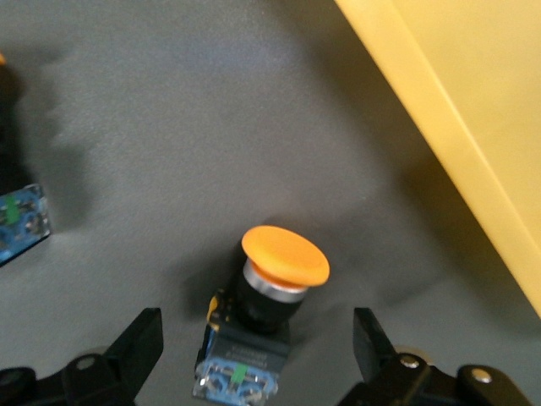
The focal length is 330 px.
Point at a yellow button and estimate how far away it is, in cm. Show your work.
Pixel: (286, 258)
Opposite edges: (242, 240), (328, 275)
Size in the image = sqrt((328 - 242)^2 + (275 - 240)^2) = 93 px
Physical size: about 4.0 cm
Distance from the camera = focal length * physical size / size in the image = 330 * 4.0 / 93 = 14.2 cm
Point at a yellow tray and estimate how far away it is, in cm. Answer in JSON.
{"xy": [459, 61], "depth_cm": 14.0}
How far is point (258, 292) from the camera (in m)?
0.135
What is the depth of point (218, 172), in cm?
14.6
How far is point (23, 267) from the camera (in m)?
0.149
